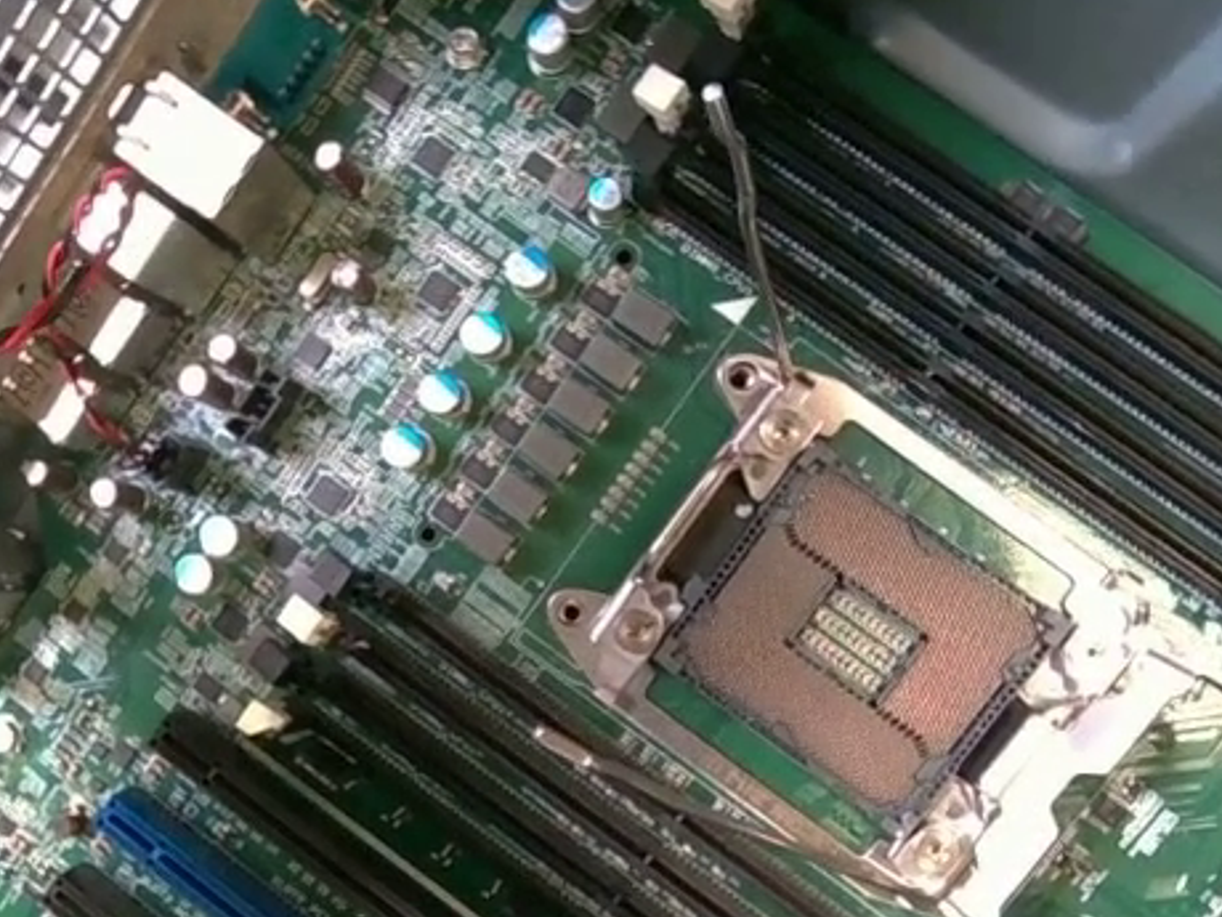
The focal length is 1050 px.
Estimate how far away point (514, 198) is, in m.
0.207
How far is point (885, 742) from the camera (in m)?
0.200
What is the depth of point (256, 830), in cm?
20.9
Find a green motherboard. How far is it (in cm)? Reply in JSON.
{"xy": [351, 368], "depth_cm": 21.2}
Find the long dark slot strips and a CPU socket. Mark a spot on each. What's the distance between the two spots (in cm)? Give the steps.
Long dark slot strips: at (591, 817), depth ~ 20.4 cm
CPU socket: at (872, 633), depth ~ 20.1 cm
Difference in the image plane ~ 6.5 cm
Depth difference = 20.4 - 20.1 = 0.3 cm
Distance = sqrt(difference in the image plane**2 + depth difference**2) = sqrt(6.5**2 + 0.3**2) = 6.5 cm
